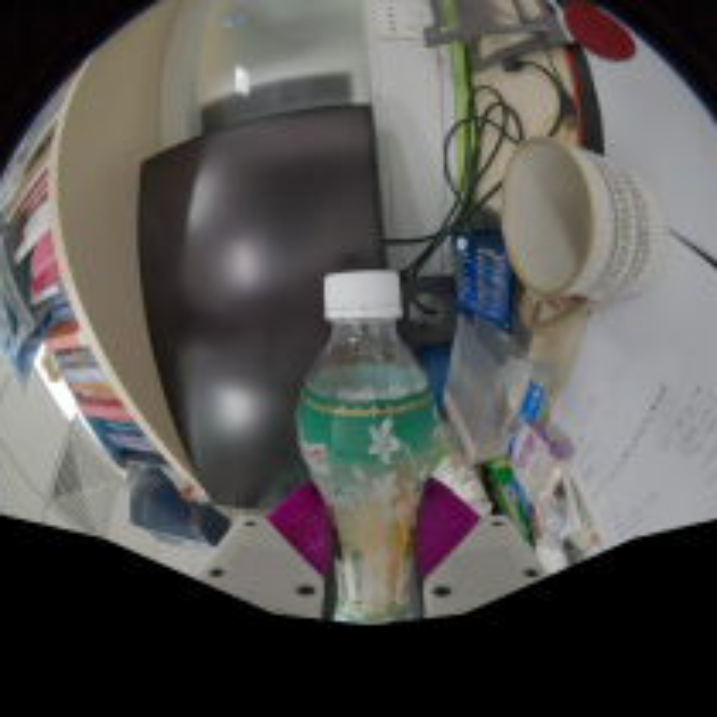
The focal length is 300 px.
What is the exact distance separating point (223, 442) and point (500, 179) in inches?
19.96

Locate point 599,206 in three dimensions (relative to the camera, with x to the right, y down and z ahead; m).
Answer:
(0.098, -0.062, 0.078)

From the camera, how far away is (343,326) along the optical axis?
0.108 m

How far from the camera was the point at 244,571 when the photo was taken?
6.7 centimetres

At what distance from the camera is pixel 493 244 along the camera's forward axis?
10.93 inches

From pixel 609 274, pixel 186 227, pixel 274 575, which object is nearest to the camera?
pixel 274 575

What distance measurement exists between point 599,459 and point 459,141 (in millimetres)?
416

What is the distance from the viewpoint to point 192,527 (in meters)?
0.425

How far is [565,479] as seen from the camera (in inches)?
8.28

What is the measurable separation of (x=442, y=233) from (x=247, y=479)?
0.452m

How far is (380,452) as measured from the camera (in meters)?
0.094

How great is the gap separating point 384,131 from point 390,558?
1.444ft

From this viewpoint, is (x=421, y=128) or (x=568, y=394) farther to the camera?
(x=421, y=128)

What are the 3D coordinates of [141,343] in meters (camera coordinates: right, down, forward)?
(-0.287, -0.019, 0.316)

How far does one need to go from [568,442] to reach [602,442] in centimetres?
4.8

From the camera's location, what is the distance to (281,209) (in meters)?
0.294

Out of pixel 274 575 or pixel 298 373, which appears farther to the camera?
pixel 298 373

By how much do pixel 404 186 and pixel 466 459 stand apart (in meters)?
0.381

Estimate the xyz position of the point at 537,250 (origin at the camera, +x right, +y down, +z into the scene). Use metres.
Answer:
(0.110, -0.066, 0.151)

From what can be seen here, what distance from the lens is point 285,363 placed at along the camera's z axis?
35.2cm

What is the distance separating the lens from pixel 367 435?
0.094m

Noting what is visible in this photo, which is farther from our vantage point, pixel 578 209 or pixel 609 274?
pixel 578 209

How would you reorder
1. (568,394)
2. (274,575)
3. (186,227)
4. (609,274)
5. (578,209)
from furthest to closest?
(186,227)
(568,394)
(578,209)
(609,274)
(274,575)
